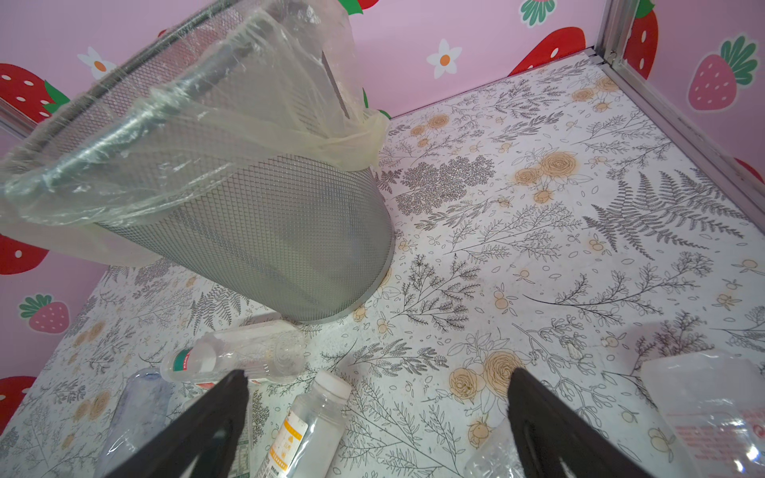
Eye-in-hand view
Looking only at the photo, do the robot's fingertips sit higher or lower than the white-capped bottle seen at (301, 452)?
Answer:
higher
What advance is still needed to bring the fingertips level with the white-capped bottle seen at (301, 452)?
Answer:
7.2 centimetres
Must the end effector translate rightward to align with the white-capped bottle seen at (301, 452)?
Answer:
no
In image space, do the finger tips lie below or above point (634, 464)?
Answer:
above
